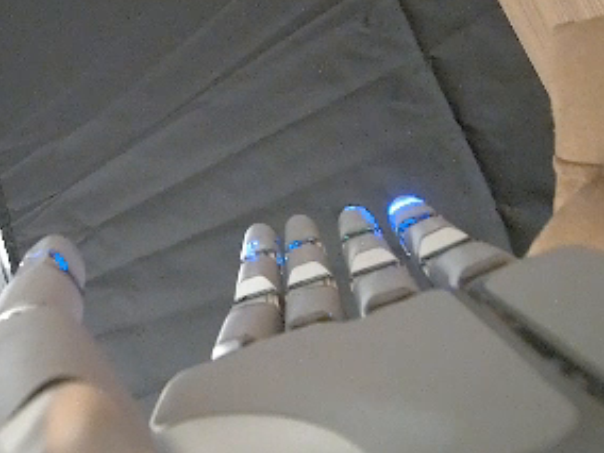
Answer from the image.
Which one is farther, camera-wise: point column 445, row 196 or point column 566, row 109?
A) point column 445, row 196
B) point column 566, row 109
A) point column 445, row 196
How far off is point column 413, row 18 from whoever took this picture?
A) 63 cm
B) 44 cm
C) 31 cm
A) 63 cm
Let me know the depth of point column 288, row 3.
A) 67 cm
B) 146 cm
A) 67 cm
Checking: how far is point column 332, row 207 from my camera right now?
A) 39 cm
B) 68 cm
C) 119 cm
B) 68 cm
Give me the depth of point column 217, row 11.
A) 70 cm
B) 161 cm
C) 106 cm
A) 70 cm
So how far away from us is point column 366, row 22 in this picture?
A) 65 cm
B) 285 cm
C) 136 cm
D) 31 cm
A) 65 cm
